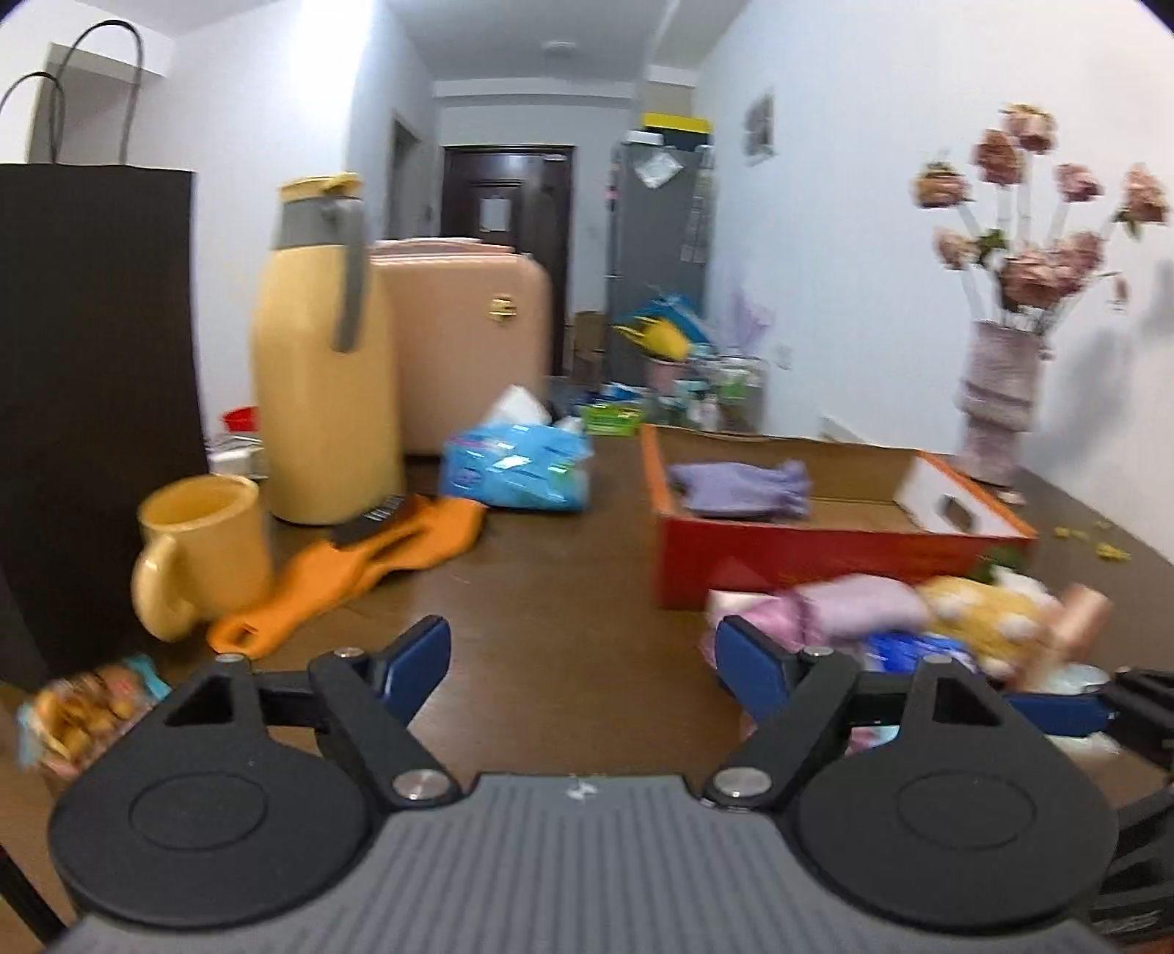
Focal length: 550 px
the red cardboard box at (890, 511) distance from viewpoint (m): 0.56
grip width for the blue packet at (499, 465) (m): 0.08
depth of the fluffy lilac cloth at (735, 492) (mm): 510
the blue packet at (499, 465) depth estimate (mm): 504
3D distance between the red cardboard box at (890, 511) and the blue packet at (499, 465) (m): 0.43
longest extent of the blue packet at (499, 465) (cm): 13
